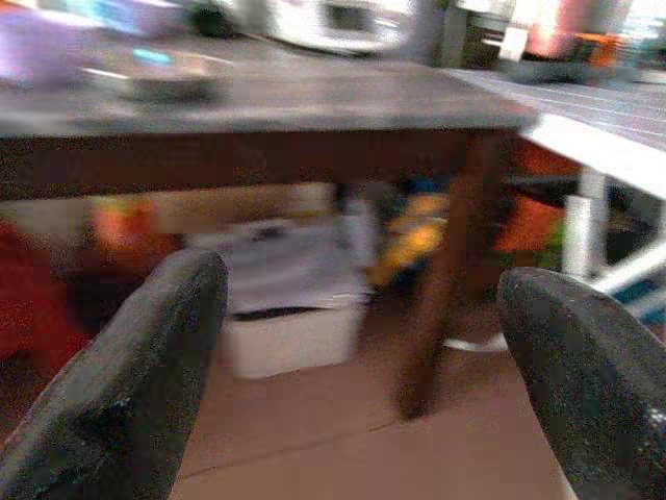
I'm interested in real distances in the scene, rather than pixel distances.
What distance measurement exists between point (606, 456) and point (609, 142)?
522 millimetres

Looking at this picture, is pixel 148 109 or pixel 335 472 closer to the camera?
pixel 148 109

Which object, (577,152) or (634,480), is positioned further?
(577,152)

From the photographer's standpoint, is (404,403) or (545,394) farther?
(404,403)

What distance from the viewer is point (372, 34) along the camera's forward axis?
0.80 m

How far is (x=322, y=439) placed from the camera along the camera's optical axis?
2.925 ft

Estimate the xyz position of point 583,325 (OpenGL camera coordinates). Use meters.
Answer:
(0.043, -0.013, -0.073)

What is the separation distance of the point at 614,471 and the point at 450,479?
0.91 m

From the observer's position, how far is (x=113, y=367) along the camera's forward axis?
0.06 meters

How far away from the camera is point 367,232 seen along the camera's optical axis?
108.6cm

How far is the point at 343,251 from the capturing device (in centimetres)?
104.8

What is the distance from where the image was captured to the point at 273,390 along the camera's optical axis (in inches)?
38.71

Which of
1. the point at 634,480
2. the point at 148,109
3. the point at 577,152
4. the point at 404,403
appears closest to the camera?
the point at 634,480

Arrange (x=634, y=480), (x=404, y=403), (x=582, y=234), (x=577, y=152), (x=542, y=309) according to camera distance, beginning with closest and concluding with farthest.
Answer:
(x=634, y=480) < (x=542, y=309) < (x=577, y=152) < (x=582, y=234) < (x=404, y=403)

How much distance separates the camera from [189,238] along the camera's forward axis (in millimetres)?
997

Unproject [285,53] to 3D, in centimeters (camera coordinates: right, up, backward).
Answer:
(-9.5, 36.5, -78.4)

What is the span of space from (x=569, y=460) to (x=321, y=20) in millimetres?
848

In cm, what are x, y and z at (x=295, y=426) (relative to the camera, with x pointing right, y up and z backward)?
(-9.0, -38.0, -90.8)

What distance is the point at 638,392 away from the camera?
6.0 cm

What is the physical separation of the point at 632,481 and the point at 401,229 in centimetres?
94.6

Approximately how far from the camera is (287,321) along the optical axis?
3.023ft

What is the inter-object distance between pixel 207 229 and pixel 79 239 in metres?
0.30

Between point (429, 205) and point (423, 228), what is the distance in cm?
5.3
